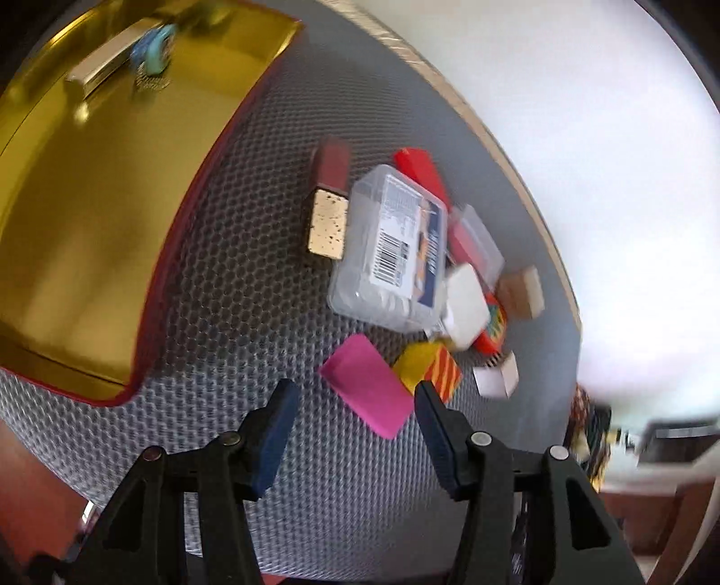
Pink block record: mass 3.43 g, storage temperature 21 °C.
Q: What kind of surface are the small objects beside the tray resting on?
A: They are resting on a dark grey, textured surface.
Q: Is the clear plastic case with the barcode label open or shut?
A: The clear plastic case is shut.
Q: How much depth separates the pink block seen at 369,391 from the spot at pixel 504,391 in cm? Digits only.
A: 6
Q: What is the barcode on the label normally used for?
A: Scanning to identify a product
Q: Is it more than 8 cm from the camera to the gold-and-maroon bar seen at 328,202? Yes or no?
A: yes
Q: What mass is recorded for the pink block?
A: The recorded mass of the pink block is 3.43 g.
